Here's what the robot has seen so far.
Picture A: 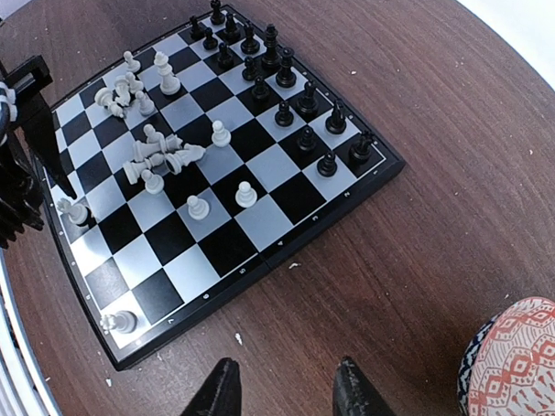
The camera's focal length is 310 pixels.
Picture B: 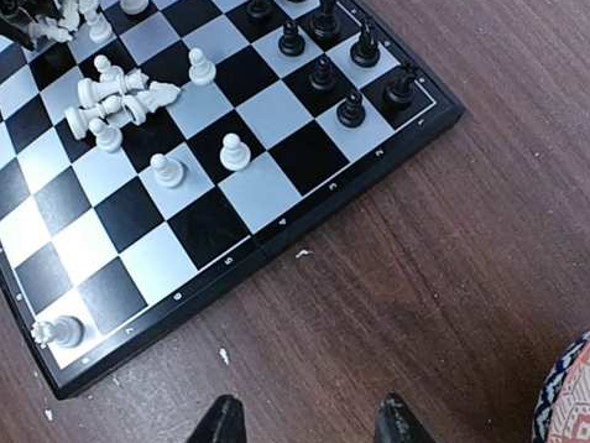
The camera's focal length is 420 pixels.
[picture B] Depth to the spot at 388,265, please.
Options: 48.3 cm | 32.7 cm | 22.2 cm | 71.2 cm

22.2 cm

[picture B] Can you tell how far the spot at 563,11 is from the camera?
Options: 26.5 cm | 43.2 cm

26.5 cm

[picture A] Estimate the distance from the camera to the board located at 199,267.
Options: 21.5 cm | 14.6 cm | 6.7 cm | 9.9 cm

21.5 cm

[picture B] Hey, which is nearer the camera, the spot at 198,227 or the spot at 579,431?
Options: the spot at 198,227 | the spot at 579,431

the spot at 579,431

